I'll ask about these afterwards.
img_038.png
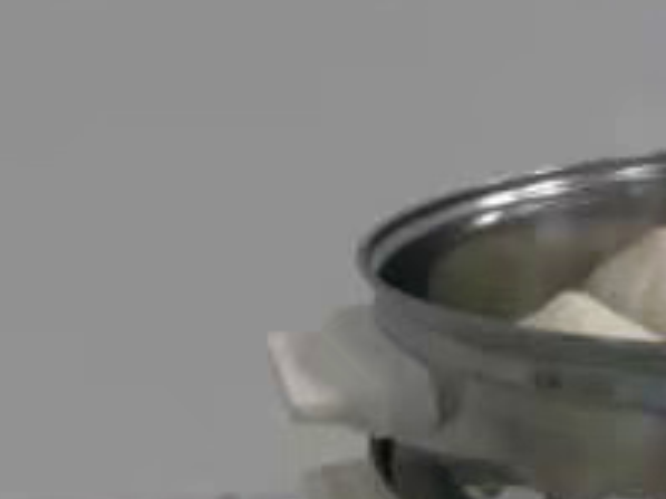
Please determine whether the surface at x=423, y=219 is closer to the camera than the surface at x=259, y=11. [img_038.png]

Yes.

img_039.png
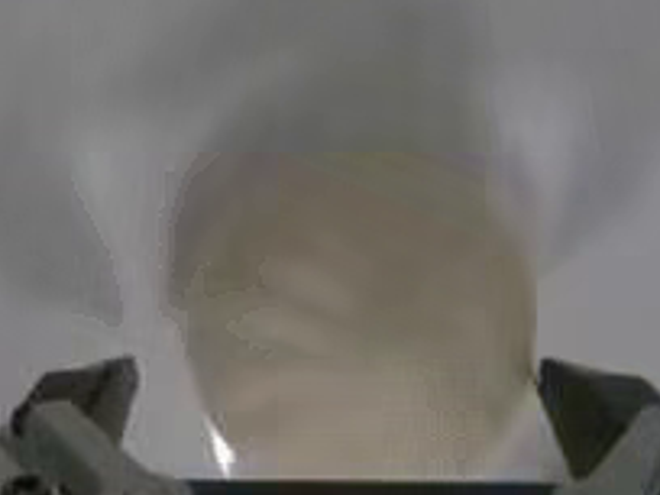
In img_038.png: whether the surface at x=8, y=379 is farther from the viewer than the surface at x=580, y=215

Yes.

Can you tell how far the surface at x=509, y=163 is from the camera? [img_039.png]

Approximately 262 millimetres.

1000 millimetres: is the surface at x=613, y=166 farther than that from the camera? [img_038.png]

No.

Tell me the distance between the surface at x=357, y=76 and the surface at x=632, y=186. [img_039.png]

Approximately 76 millimetres.

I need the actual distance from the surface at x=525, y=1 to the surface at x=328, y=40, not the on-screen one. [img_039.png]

Approximately 50 millimetres.

